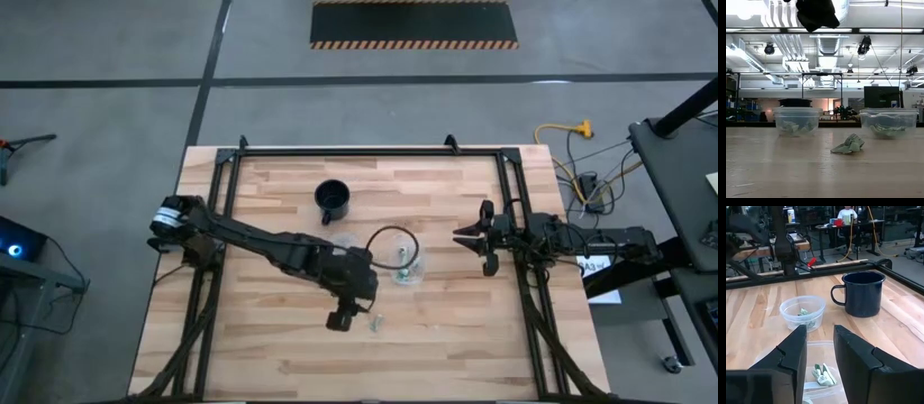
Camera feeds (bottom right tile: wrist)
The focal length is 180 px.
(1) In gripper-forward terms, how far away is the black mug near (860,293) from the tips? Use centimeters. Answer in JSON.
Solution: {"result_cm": 29.7}
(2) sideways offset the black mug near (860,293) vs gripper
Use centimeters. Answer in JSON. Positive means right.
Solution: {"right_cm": 11.0}
